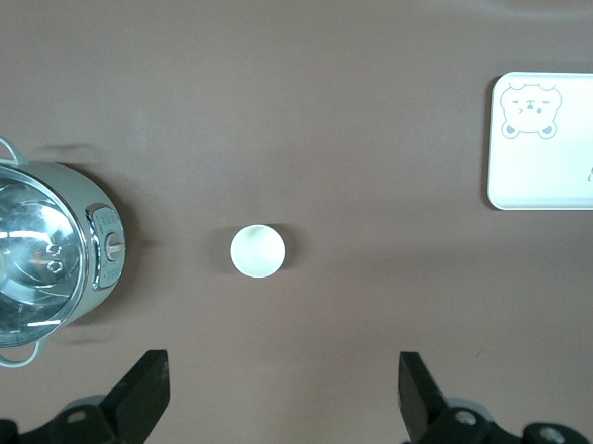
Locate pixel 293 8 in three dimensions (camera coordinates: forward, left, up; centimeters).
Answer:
(60.6, 0.5, 33.1)

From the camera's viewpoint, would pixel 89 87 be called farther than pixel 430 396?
Yes

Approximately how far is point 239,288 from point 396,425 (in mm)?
375

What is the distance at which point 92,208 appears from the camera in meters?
0.545

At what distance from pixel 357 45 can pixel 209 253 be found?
40.8 centimetres

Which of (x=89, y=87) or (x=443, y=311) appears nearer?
(x=89, y=87)

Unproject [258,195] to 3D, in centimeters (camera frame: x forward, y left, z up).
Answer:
(63.8, 6.2, 4.3)

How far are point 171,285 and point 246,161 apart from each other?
0.784 feet

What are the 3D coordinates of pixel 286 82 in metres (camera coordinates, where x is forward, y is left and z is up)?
(0.618, 0.016, 0.220)

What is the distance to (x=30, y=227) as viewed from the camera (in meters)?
0.568

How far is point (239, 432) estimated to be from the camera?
0.684m

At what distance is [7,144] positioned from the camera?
1.678ft

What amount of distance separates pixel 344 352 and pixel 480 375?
24.9cm

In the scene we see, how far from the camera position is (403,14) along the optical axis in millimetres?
610

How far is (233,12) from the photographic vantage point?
0.605m

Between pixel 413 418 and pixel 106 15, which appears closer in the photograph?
pixel 413 418

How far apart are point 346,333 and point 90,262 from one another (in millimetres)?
409

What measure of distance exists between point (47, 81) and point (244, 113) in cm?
30.5

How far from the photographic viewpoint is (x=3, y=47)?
605mm

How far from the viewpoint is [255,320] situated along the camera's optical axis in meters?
0.662

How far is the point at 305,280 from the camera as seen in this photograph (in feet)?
2.148
